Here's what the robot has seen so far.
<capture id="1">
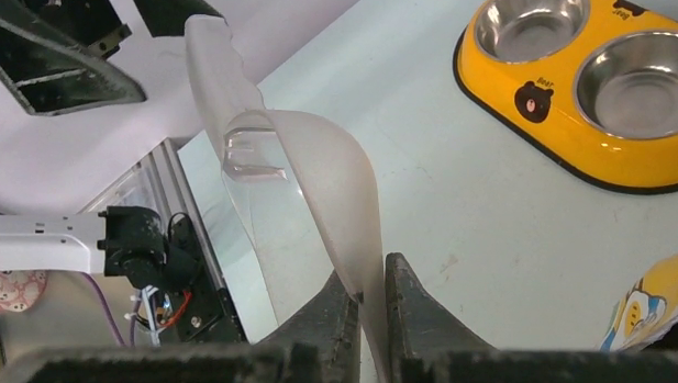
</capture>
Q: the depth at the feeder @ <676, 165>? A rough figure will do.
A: 43 cm
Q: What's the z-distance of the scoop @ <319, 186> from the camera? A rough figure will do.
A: 13 cm
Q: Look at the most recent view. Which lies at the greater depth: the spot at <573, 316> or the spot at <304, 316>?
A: the spot at <573, 316>
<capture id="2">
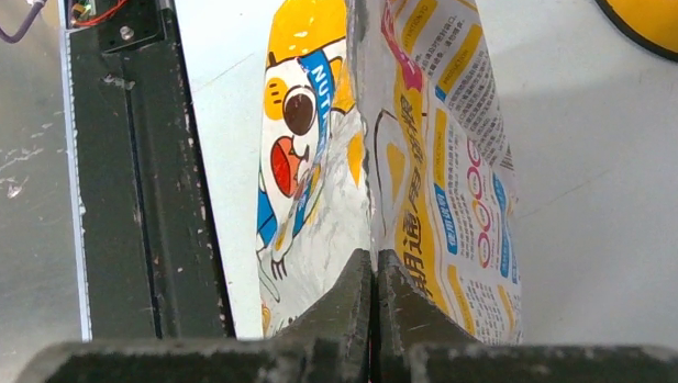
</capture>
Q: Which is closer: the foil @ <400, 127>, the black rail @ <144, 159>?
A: the foil
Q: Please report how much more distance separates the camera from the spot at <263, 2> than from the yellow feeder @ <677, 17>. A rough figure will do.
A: 12 cm
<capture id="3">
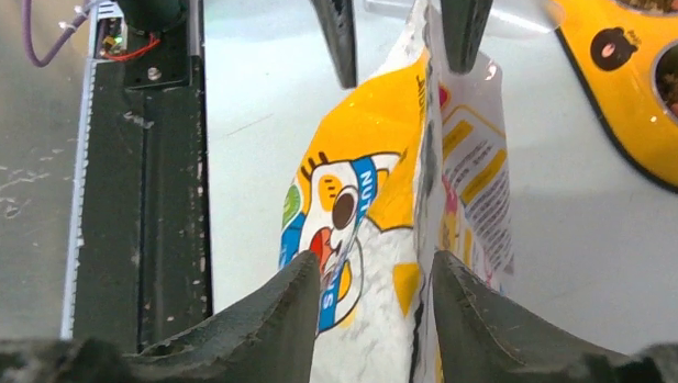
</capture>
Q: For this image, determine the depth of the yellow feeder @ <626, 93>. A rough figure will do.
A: 47 cm
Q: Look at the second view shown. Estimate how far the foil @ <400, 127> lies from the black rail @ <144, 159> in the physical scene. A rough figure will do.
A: 37 cm
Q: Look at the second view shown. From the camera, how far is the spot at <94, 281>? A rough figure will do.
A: 45 cm
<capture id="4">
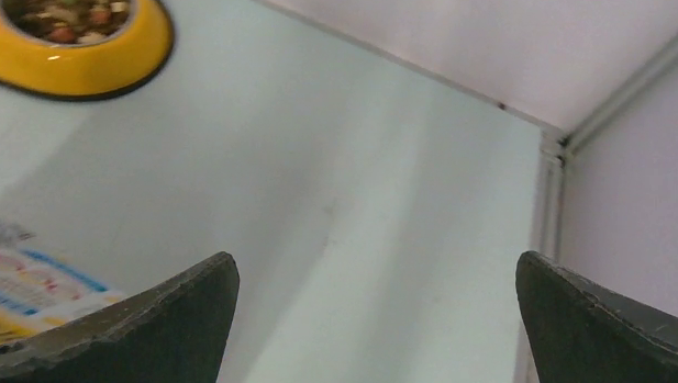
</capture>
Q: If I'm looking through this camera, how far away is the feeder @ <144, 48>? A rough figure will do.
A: 57 cm
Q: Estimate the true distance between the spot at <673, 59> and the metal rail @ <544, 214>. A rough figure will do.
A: 25 cm
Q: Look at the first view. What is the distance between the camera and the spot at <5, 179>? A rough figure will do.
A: 85 cm
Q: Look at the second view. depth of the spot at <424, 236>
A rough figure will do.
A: 19 cm
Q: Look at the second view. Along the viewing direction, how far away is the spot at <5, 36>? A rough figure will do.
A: 57 cm
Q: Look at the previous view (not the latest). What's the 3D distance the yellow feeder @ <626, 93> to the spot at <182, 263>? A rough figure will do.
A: 48 cm
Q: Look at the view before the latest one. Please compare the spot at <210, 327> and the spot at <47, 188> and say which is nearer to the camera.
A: the spot at <210, 327>
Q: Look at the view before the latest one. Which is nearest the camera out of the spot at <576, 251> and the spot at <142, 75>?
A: the spot at <576, 251>
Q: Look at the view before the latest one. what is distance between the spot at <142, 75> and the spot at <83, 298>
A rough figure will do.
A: 25 cm
